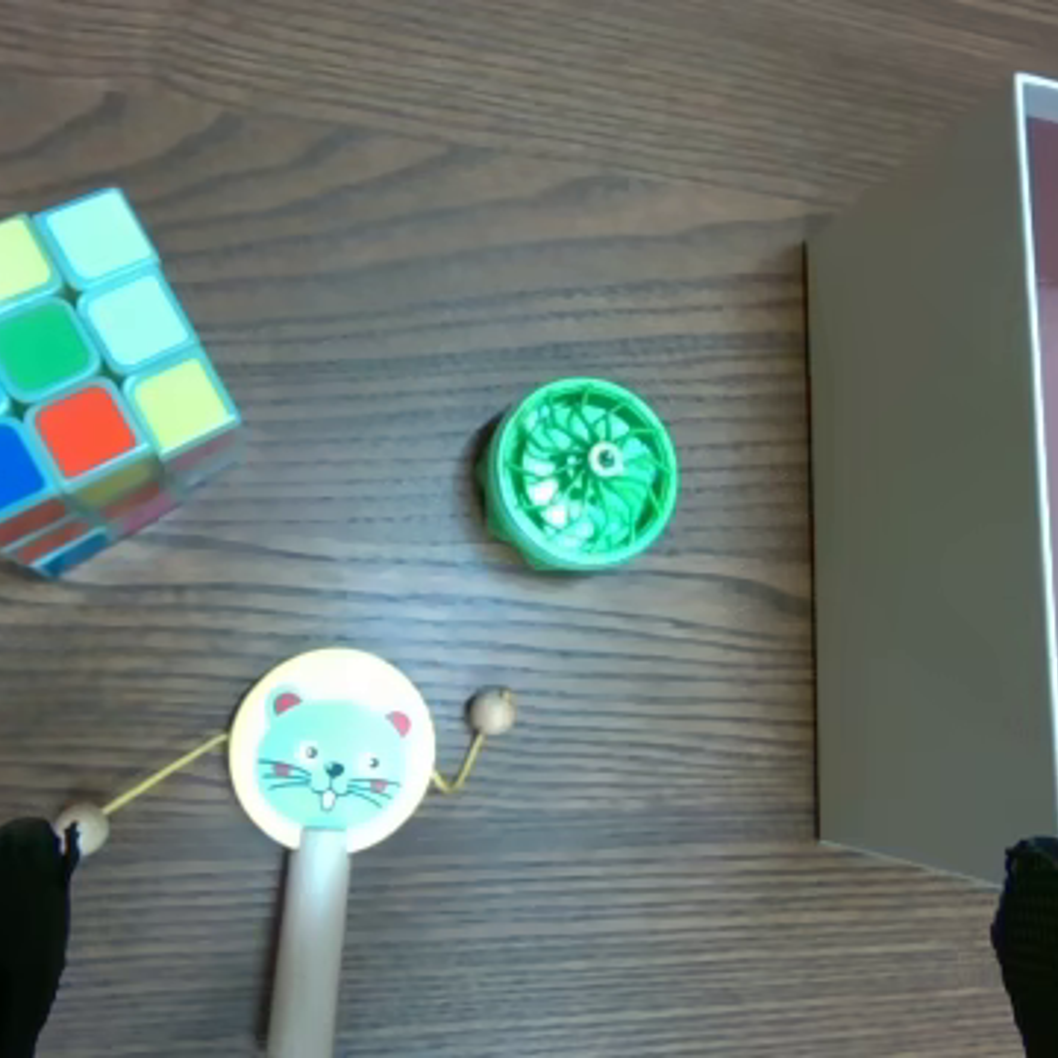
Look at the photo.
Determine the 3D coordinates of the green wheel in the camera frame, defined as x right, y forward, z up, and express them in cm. 1.2, 25.2, 1.5
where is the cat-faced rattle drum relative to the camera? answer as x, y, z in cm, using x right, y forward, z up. -5.1, 23.5, -5.7
